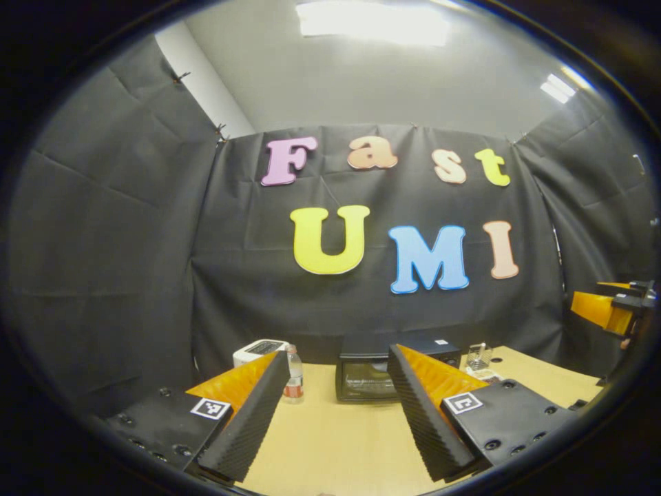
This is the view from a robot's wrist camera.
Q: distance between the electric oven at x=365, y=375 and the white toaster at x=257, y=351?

roughly 336 millimeters

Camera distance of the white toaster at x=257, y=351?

roughly 588 millimeters

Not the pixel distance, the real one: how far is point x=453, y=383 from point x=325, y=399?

roughly 651 millimeters

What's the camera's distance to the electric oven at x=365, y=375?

roughly 509 millimeters

